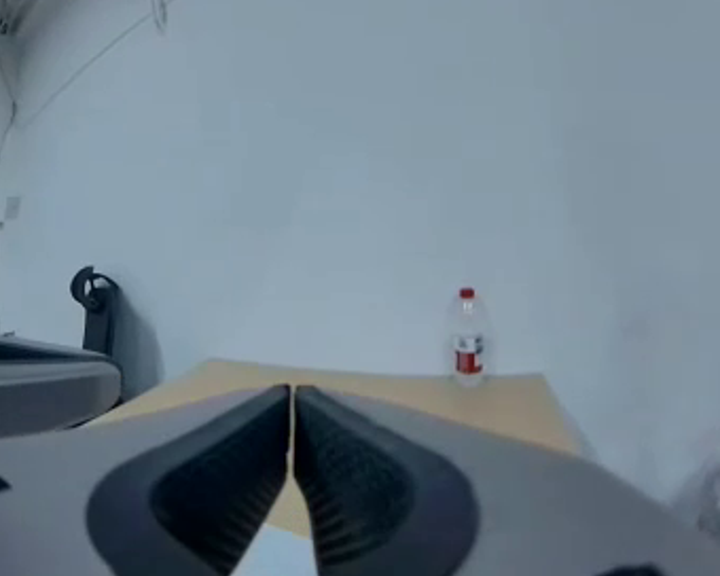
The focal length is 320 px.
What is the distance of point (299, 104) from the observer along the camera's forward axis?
0.746 meters

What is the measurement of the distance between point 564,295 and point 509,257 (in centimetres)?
15.9

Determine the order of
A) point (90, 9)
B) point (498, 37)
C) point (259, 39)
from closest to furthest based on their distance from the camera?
point (498, 37), point (259, 39), point (90, 9)

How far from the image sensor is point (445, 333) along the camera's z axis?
802 millimetres

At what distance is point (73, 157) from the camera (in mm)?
1006

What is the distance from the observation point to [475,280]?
29.83 inches

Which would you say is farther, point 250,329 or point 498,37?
point 250,329

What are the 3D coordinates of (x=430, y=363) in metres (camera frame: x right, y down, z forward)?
(0.180, 0.191, 0.829)

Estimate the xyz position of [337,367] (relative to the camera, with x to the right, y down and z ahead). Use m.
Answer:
(-0.058, 0.222, 0.898)

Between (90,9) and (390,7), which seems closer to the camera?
(390,7)

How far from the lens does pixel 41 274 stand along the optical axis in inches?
49.78

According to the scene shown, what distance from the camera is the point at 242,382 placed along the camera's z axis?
2.761ft

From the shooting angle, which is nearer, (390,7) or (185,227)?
(390,7)

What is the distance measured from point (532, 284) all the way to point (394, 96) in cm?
54.9

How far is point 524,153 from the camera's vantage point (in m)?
0.661

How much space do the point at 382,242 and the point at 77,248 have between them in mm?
1388

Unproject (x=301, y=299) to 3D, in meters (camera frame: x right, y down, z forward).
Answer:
(-0.159, 0.035, 0.882)

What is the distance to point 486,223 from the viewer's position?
721 mm

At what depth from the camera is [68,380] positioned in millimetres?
103

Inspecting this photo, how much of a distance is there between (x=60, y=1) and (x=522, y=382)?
8.985 ft

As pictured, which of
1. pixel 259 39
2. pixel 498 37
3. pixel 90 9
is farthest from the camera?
pixel 90 9

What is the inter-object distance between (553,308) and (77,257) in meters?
1.803

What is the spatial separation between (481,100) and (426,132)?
0.149 meters
